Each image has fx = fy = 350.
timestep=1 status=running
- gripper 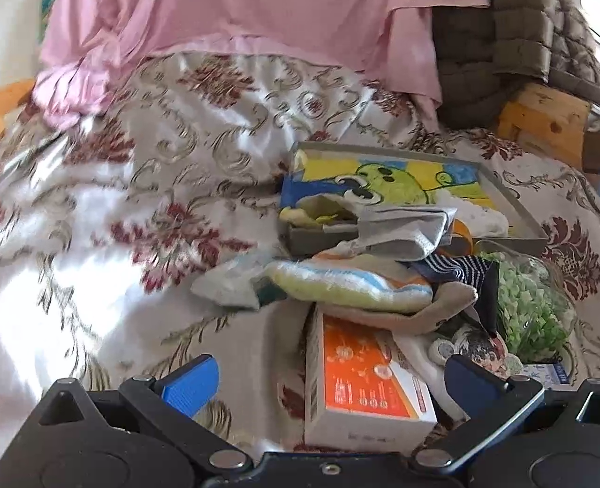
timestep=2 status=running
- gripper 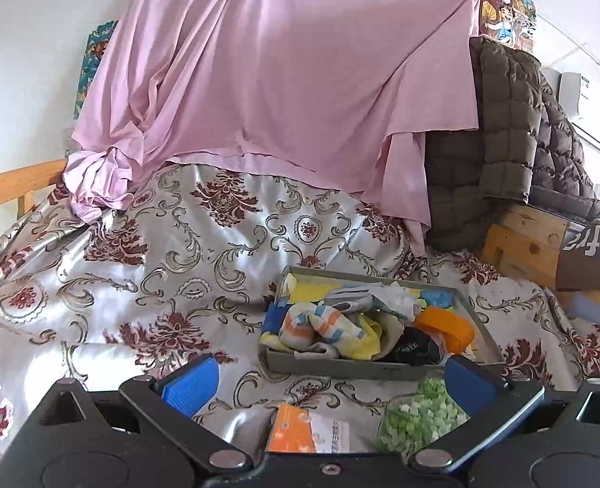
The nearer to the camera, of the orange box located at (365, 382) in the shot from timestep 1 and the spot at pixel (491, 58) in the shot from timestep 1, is the orange box located at (365, 382) in the shot from timestep 1.
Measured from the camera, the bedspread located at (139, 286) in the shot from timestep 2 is 21.3in away.
